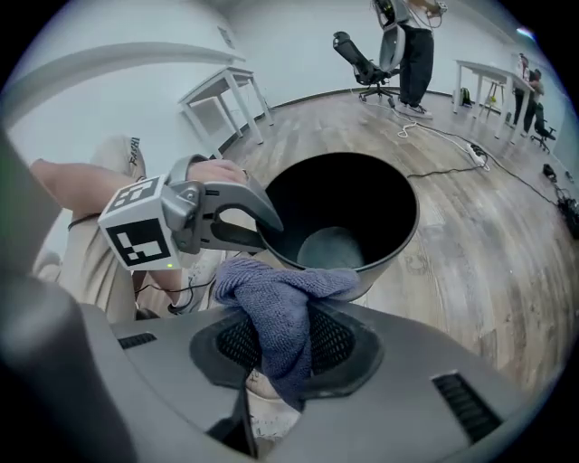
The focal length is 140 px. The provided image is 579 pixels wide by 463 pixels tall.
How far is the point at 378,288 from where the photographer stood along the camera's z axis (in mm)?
285

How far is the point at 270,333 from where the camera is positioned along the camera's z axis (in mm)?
72

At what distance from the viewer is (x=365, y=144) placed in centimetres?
67.2

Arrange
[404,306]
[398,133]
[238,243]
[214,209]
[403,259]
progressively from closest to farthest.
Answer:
[214,209]
[238,243]
[404,306]
[403,259]
[398,133]

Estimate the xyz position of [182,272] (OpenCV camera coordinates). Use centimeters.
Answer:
(-32.3, 13.1, 34.9)

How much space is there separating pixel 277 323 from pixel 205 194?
0.128 metres

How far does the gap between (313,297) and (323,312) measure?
0.045ft

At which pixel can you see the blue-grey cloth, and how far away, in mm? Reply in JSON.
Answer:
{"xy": [280, 307], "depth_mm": 74}

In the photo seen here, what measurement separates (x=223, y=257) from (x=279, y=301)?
485mm

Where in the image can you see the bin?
(388, 200)

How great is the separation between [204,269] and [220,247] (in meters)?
0.337

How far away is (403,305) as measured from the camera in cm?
24.3

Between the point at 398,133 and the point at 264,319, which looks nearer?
the point at 264,319

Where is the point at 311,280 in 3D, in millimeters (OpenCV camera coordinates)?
(16, 33, 86)

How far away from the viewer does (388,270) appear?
0.297 m

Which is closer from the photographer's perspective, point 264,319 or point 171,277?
point 264,319

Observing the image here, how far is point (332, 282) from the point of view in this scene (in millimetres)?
91

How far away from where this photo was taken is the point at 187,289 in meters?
0.338

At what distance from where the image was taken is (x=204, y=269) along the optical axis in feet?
1.359
